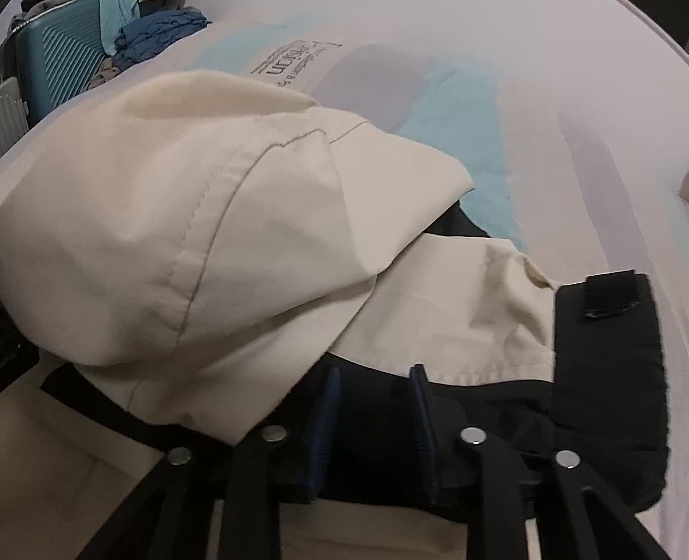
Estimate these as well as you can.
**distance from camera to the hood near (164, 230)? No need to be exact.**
Judging by eye, the hood near (164, 230) is 7 cm from the camera.

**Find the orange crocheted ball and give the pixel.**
I don't see any orange crocheted ball in this image.

